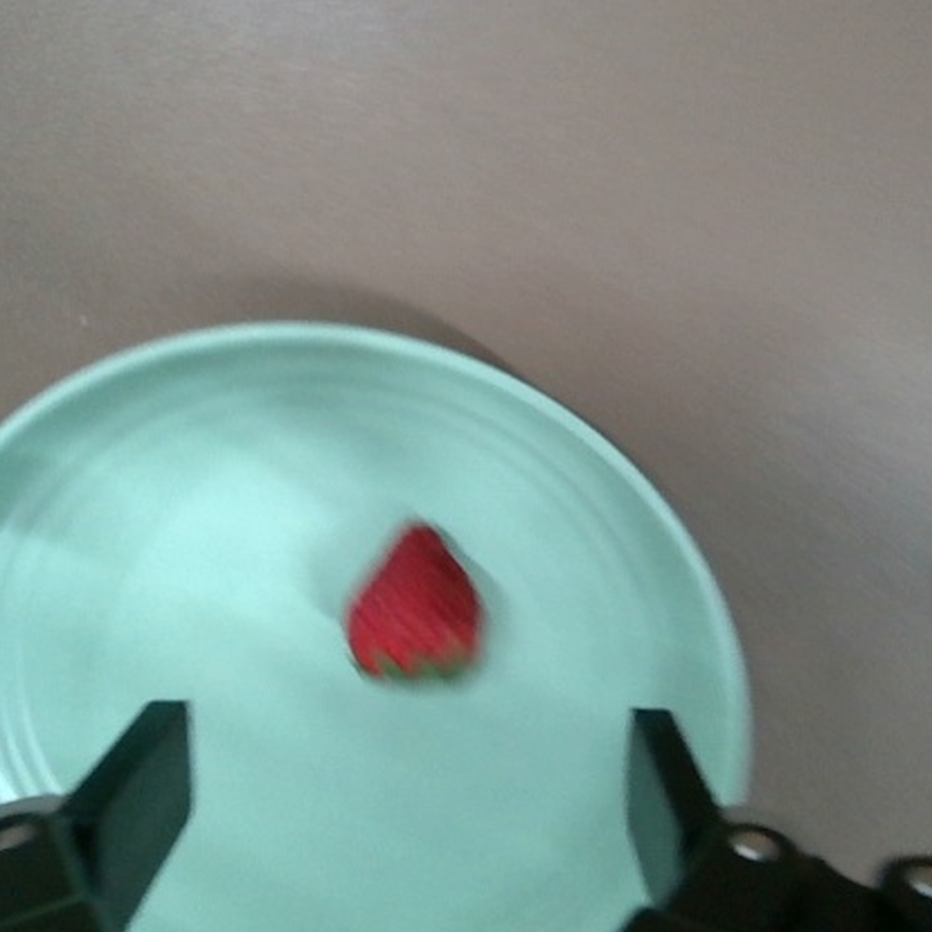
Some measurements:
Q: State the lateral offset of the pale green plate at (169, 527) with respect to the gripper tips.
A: left: 6.0 cm
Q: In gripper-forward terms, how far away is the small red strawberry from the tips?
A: 2.8 cm
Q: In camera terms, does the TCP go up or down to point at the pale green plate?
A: up
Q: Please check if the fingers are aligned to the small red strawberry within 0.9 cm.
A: no
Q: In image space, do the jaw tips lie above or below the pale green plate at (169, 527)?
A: below
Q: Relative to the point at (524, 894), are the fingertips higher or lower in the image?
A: higher
